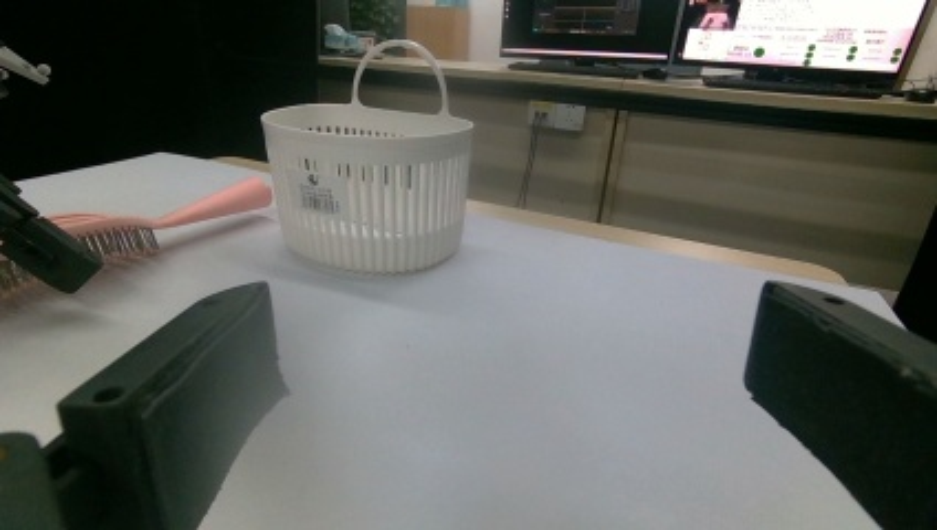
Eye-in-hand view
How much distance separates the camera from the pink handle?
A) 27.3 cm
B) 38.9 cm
B
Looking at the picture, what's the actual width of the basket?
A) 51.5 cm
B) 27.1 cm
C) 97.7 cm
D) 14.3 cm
D
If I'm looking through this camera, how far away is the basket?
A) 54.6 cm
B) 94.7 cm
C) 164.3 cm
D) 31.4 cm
D
